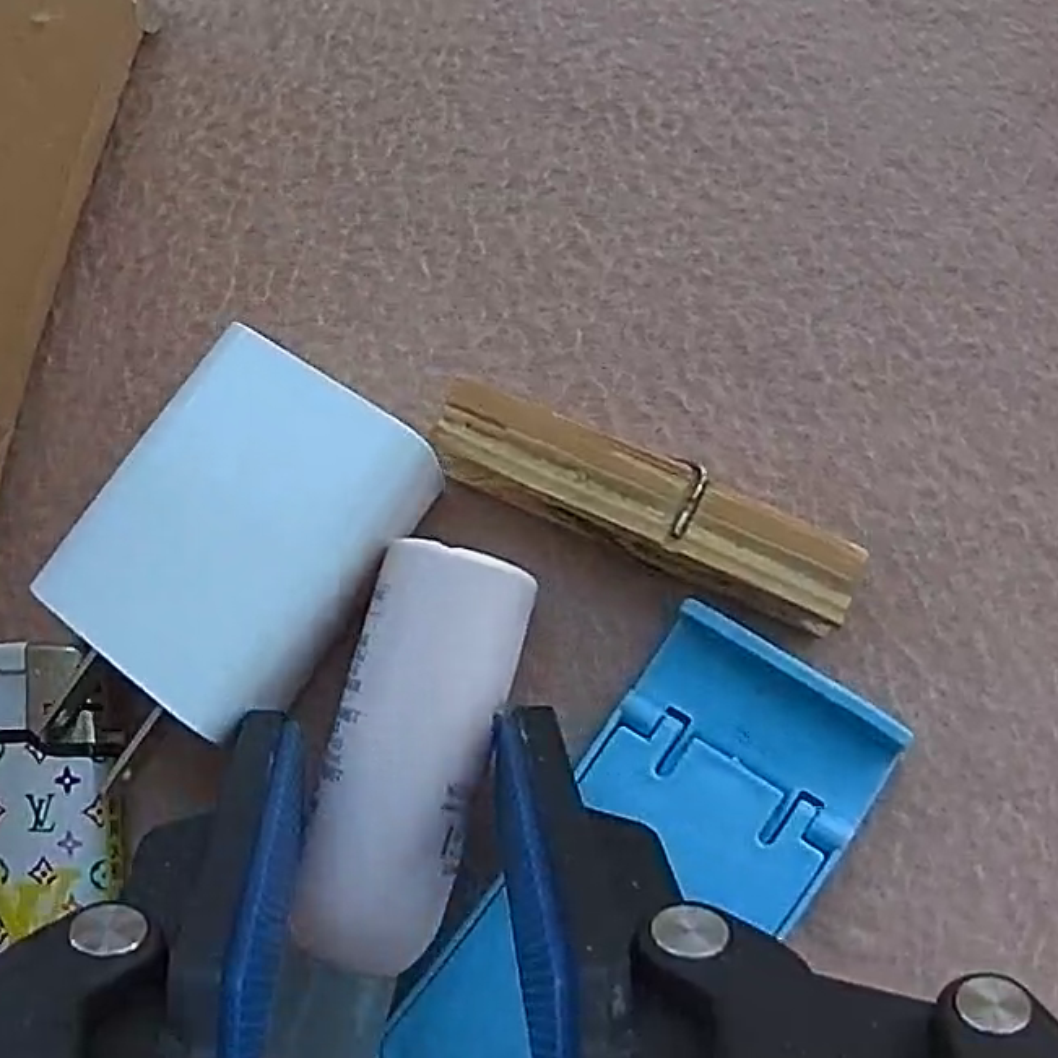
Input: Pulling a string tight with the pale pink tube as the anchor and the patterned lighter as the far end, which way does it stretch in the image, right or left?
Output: left
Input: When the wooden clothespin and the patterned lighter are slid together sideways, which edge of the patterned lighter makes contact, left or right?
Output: right
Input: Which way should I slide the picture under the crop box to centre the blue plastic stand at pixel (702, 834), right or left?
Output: left
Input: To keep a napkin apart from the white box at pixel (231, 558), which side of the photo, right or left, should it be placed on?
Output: right
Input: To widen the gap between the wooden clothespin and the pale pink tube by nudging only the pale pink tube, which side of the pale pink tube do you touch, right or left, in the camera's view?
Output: right
